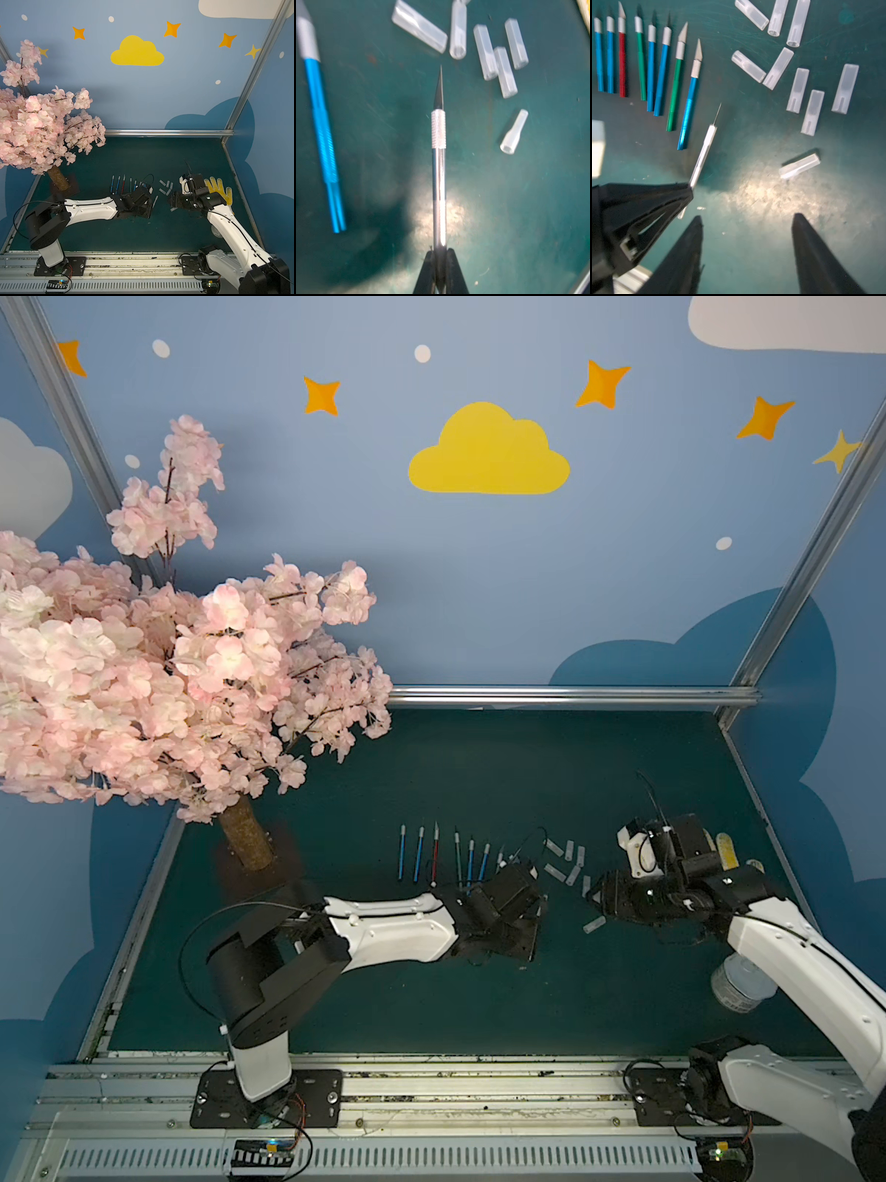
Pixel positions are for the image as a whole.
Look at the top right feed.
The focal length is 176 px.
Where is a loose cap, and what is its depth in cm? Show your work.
Position in the image: (799, 166)
Endpoints: (778, 174), (819, 154)
Apparent size = sqrt((819 - 778)^2 + (174 - 154)^2) = 46 px
Real size: about 4.7 cm
Depth = focal length * real size / apparent size = 176 * 4.7 / 46 = 18.0 cm
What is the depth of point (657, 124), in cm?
26.5
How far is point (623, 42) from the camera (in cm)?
27.8
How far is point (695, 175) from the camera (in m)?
0.23
